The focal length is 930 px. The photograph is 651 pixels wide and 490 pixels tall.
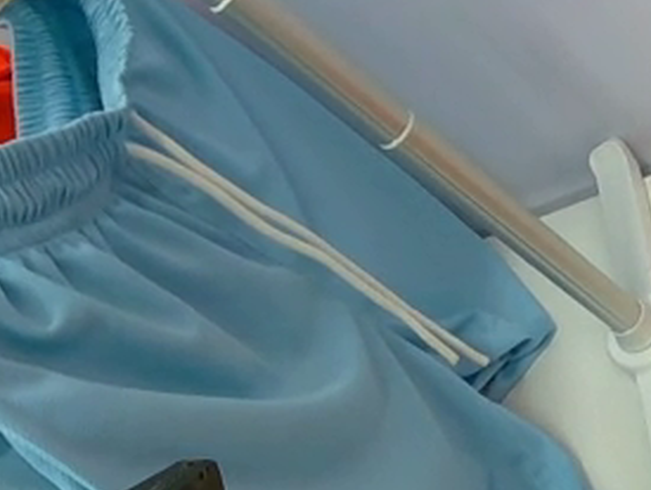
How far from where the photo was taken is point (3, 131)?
23.87 inches

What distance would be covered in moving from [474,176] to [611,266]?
0.23 m

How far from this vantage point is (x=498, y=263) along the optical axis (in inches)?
28.78

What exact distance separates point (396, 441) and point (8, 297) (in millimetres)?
198

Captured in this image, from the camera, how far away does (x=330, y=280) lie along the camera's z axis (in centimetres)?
54.1

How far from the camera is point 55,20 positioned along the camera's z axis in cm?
55.5

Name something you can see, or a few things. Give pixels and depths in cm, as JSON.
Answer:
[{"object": "light blue shorts", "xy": [242, 420], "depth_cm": 39.1}]

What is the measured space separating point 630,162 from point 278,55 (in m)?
0.35

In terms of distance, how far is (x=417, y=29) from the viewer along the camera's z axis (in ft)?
2.17

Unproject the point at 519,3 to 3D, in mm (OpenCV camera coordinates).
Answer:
(129, -159, 622)

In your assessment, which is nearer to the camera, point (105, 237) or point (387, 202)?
point (105, 237)

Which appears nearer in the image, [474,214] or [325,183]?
[474,214]

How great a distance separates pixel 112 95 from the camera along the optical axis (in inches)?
18.92

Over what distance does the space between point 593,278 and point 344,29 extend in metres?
0.26

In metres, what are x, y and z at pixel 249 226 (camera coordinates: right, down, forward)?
(-0.038, -0.009, 0.506)

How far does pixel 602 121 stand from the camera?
69.0 centimetres

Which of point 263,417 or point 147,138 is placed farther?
point 147,138

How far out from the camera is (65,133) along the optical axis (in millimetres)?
417
